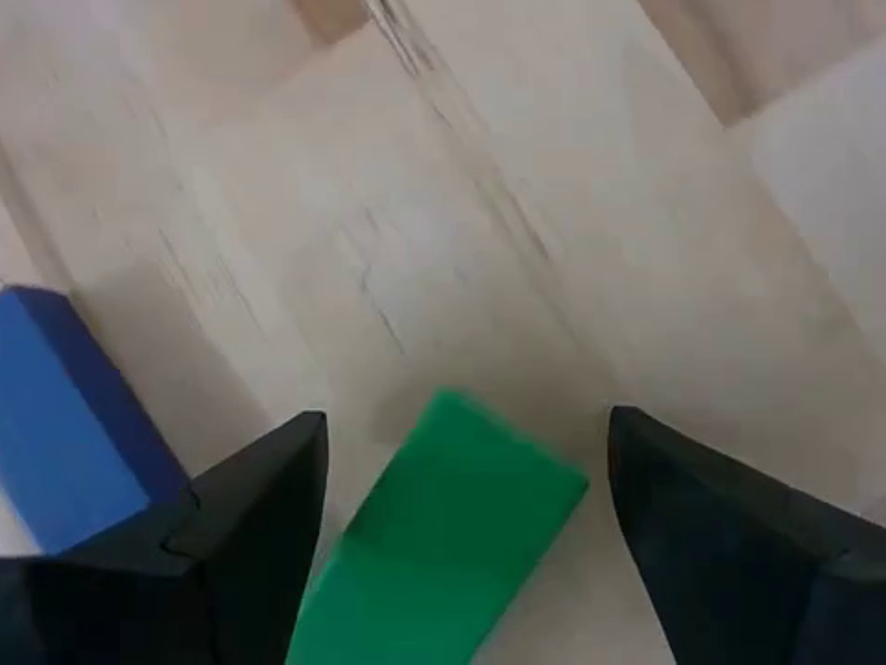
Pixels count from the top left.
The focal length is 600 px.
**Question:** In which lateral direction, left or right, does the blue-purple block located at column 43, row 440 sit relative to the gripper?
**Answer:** To line up with the blue-purple block located at column 43, row 440, the gripper must shift left.

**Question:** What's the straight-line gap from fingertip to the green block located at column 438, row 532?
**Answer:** Measured at the fingertips, my distance to the green block located at column 438, row 532 is 0.020 metres.

